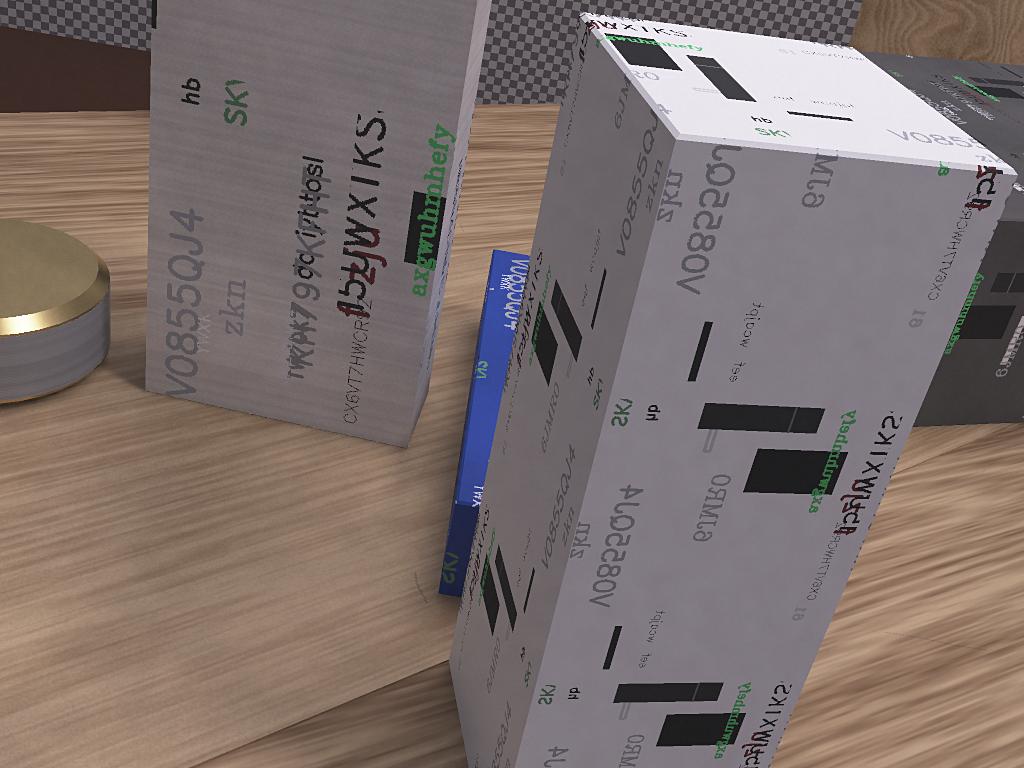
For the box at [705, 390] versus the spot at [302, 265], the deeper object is the spot at [302, 265].
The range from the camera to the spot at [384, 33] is 35.9 cm.
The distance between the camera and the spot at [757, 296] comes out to 21.4 cm.
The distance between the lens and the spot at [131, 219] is 55.3 cm.
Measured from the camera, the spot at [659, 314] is 21.2 cm away.
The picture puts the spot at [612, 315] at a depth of 22.1 cm.
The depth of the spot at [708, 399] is 22.5 cm.
